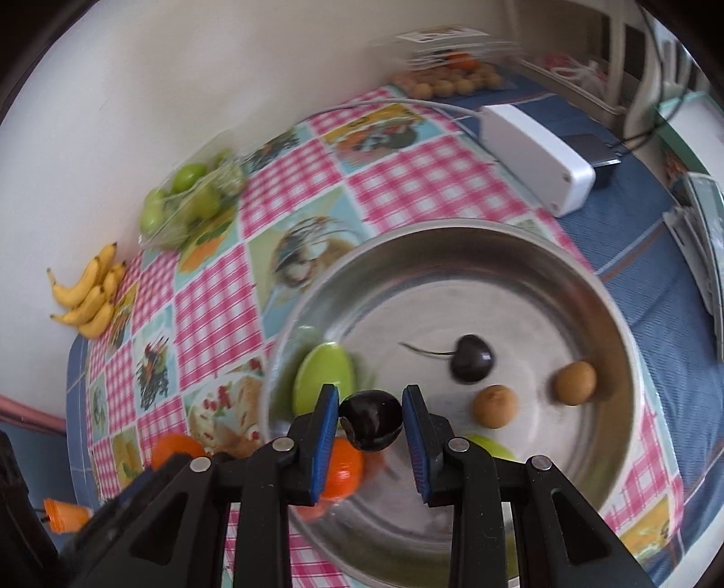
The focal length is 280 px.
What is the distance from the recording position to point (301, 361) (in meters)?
0.185

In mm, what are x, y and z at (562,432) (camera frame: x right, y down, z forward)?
(122, 72, 132)

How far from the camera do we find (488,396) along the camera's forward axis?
137 millimetres

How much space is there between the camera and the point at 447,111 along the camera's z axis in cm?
25.5

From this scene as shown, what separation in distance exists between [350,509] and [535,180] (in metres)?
0.285

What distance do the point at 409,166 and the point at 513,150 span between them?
0.101m

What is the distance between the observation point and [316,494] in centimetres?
6.8

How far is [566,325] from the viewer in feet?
0.481

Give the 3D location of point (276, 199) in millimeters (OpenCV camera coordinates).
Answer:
(-100, -132, 278)

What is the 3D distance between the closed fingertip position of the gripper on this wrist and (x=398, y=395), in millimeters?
53

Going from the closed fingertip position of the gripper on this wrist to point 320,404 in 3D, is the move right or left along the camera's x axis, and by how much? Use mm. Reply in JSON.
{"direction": "left", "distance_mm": 19}

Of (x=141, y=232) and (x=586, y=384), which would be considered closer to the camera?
(x=586, y=384)

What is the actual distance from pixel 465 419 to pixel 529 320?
0.076 meters

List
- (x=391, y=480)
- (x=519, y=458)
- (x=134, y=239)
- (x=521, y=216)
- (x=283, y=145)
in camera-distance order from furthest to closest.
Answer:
(x=134, y=239)
(x=283, y=145)
(x=521, y=216)
(x=391, y=480)
(x=519, y=458)

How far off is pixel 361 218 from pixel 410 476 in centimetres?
20.6

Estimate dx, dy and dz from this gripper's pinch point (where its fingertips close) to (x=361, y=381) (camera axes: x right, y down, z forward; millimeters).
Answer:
(-5, 7, 57)

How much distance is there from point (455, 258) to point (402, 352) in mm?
74

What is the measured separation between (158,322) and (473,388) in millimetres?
364

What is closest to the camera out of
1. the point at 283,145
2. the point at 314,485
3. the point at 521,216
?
the point at 314,485

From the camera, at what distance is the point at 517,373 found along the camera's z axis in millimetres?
155

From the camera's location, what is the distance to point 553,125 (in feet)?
0.681

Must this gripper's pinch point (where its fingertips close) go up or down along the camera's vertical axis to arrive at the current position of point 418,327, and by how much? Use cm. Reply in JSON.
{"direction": "up", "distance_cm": 3.0}

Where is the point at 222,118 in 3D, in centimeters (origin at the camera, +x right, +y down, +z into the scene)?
(-21.7, -30.1, 29.5)

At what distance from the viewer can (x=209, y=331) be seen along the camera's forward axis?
250 mm

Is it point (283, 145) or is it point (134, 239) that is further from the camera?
point (134, 239)

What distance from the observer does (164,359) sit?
26.5 centimetres

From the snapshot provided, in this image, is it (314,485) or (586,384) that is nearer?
(314,485)
